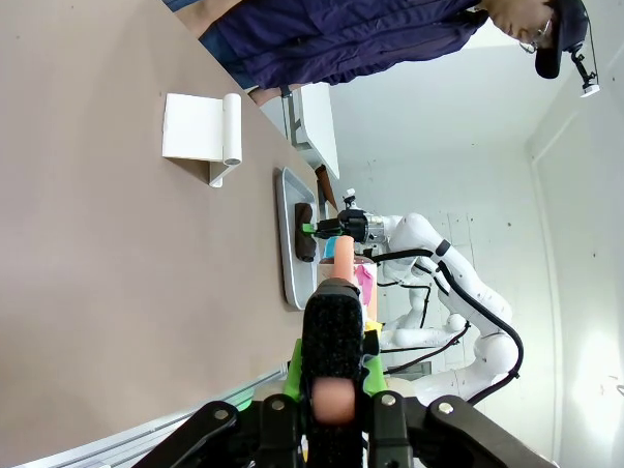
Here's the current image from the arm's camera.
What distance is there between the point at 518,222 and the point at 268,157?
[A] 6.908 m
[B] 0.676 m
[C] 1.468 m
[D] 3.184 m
D
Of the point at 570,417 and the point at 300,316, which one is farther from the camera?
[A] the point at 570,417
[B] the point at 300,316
A
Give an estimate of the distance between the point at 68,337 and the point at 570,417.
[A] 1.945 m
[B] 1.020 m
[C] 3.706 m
C
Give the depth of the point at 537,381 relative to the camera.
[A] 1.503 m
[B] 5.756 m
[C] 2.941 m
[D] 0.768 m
C
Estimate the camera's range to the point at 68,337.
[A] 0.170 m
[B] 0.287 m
B
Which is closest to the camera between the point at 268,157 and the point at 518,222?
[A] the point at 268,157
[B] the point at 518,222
A
